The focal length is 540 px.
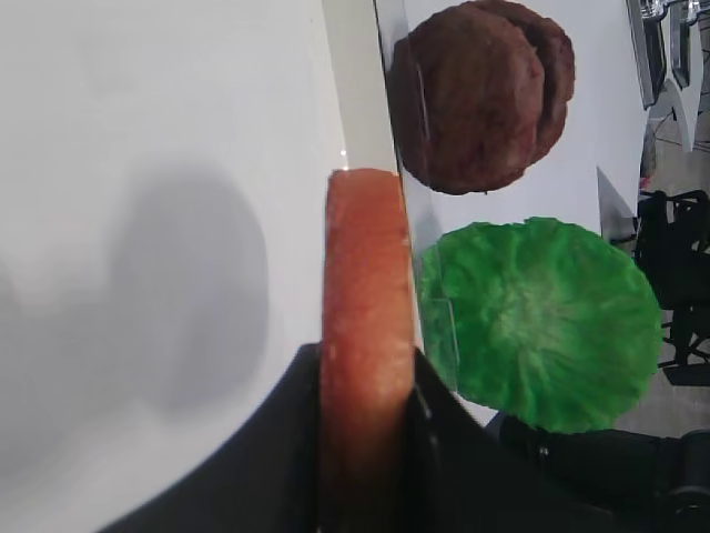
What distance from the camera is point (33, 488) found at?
161mm

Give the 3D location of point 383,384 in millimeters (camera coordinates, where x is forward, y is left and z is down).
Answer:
(86, -4, 22)

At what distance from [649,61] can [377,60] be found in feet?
3.82

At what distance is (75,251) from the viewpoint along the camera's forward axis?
172mm

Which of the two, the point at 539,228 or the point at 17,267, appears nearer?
the point at 17,267

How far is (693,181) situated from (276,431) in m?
4.02

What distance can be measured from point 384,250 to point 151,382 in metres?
0.14

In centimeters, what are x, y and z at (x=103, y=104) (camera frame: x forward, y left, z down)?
(18.0, 8.3, -4.5)

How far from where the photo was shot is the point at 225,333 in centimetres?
21.7

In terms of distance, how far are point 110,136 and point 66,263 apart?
0.145 feet

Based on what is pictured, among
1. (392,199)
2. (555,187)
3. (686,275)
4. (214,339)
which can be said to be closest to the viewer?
(392,199)

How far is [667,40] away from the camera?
4.343 feet

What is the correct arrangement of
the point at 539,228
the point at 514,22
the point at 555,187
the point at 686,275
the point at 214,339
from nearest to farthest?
the point at 214,339 → the point at 514,22 → the point at 539,228 → the point at 555,187 → the point at 686,275

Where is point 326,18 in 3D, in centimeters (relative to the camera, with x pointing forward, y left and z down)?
(26.4, 1.4, -10.8)

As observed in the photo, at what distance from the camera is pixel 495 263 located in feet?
1.00

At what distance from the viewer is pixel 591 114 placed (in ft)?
2.14

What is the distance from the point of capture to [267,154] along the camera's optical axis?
0.770 feet

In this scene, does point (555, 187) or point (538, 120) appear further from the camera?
point (555, 187)

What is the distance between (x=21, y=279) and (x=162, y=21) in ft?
0.33

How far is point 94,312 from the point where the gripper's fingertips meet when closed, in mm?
101

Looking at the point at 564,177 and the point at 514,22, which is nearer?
the point at 514,22

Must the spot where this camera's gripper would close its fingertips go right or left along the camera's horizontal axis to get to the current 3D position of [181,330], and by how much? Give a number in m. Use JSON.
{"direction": "left", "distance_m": 0.065}

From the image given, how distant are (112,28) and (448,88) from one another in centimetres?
15.3

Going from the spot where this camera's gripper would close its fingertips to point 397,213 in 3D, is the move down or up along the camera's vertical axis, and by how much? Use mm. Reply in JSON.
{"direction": "up", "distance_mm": 33}

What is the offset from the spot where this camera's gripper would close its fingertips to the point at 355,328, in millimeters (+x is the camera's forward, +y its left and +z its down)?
(-35, 1, -14)

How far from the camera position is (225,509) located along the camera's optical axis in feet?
0.20

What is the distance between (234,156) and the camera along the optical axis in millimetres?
221
